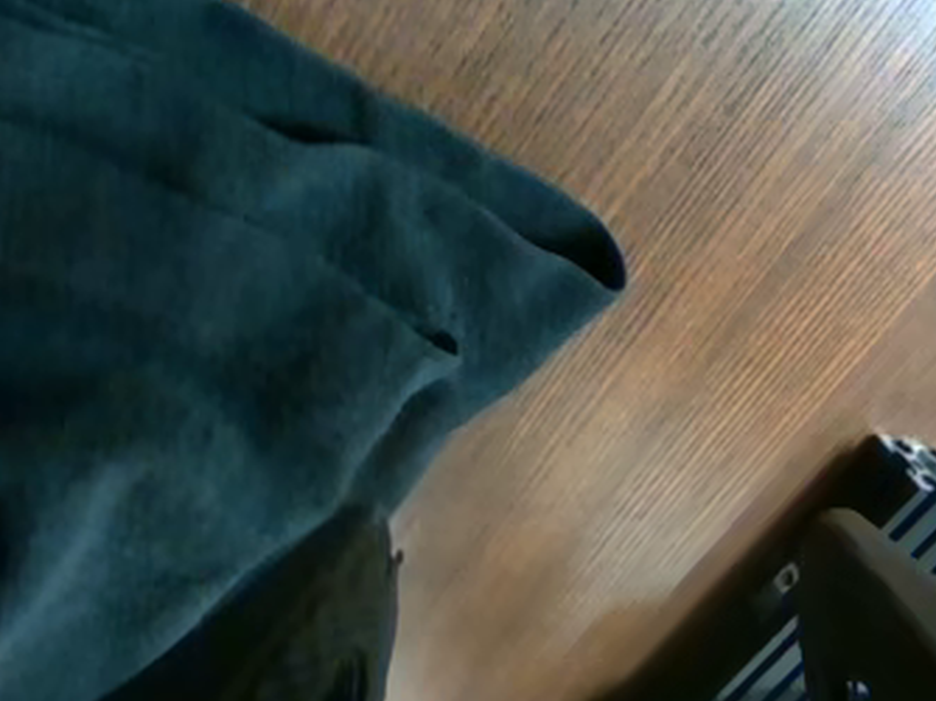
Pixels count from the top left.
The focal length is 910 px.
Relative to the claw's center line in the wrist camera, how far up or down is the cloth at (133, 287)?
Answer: 0.7 centimeters up
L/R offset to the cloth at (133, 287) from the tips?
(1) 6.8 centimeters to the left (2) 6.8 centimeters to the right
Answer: 1
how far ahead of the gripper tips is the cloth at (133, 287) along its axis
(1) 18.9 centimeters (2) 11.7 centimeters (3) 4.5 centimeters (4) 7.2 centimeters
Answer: 3
